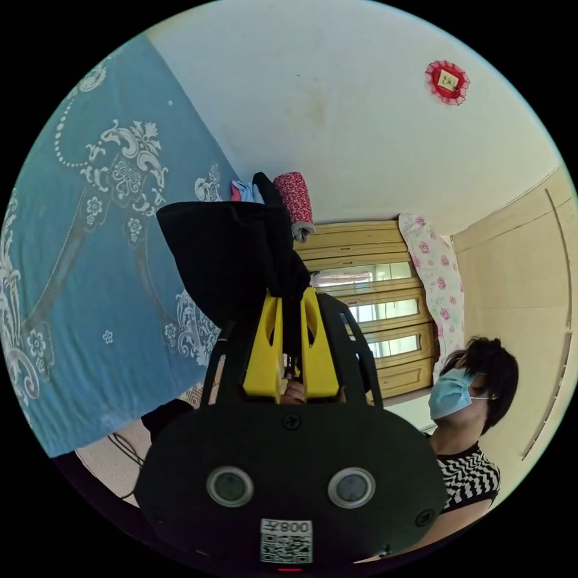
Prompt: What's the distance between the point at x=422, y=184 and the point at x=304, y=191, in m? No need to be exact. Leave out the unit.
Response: 1.03

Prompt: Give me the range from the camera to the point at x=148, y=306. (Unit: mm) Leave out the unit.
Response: 307

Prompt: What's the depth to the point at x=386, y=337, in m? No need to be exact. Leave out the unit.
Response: 1.52

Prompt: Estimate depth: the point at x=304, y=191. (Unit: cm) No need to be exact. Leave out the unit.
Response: 80

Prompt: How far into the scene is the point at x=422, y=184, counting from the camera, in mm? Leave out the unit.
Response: 920

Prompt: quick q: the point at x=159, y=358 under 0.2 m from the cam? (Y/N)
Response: N

